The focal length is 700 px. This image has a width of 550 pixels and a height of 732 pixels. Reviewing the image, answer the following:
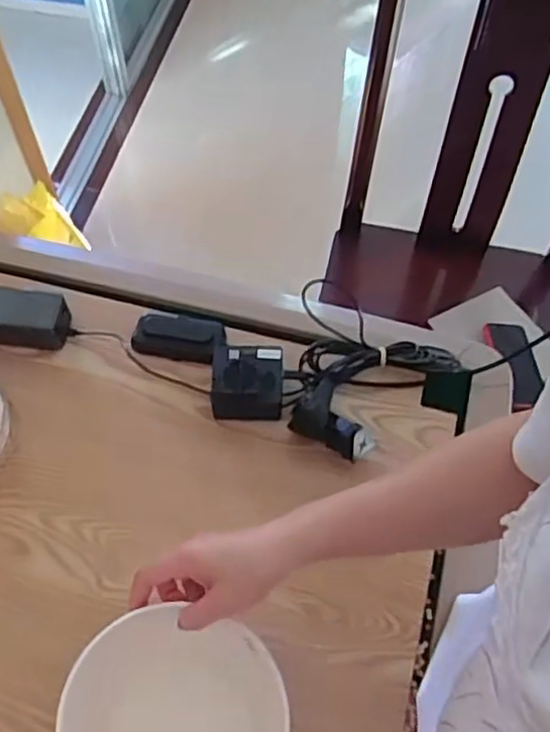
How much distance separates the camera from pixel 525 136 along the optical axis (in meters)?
1.222

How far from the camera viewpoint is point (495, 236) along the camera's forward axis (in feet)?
4.477

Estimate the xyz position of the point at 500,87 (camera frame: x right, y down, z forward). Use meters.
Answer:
(0.358, -0.444, 1.151)

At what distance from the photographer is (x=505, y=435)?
1.689 feet

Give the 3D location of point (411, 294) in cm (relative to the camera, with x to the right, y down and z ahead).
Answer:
(27.0, -14.1, 141.8)

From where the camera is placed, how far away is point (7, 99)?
1.622m

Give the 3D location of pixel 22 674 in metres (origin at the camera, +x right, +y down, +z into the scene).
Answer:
(-0.239, 0.292, 0.651)

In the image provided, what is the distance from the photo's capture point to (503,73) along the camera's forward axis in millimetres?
1133

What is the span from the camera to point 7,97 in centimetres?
161.3

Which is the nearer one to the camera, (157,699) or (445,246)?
(157,699)

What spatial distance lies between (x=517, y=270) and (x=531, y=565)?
112.5cm

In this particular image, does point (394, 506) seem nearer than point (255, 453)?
Yes

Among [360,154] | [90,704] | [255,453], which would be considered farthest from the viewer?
[360,154]

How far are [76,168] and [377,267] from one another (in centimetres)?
126.6

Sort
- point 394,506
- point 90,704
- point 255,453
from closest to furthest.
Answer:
point 394,506
point 90,704
point 255,453

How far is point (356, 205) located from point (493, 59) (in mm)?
342

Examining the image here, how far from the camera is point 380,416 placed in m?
0.790

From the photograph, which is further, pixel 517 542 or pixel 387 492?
pixel 387 492

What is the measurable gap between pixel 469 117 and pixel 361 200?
24.8cm

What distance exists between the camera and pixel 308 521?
0.515 metres

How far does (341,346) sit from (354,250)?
633 millimetres

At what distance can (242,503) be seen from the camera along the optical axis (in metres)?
0.768

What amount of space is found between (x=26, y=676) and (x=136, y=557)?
150 millimetres
